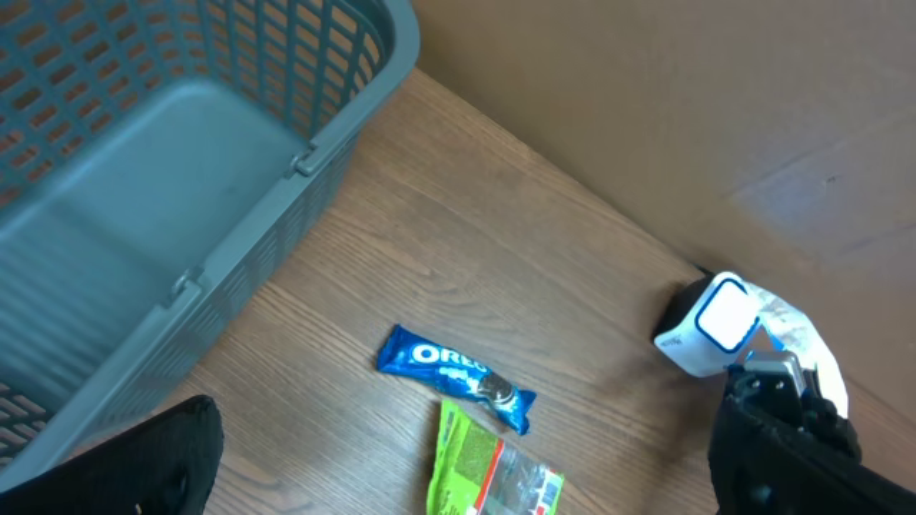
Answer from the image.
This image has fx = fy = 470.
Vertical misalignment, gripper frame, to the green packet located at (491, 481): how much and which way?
The up/down move of the end effector in its own frame that lines it up with the green packet located at (491, 481) is 358 millimetres down.

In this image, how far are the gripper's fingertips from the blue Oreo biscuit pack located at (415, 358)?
Measured from the fingertips, the blue Oreo biscuit pack located at (415, 358) is 430 millimetres away.

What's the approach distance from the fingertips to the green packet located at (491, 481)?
In the gripper's forward direction, the gap from the tips to the green packet located at (491, 481) measures 270 millimetres.

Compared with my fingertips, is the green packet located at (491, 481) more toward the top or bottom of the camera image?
The green packet located at (491, 481) is closer to the bottom edge than the fingertips.

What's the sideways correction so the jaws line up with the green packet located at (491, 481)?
The lateral offset of the green packet located at (491, 481) from the gripper fingertips is 33 millimetres to the right.

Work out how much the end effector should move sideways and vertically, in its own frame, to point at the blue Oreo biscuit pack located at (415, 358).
To line the gripper up with the blue Oreo biscuit pack located at (415, 358) in its own frame, it should move 50 millimetres to the left and 253 millimetres down.

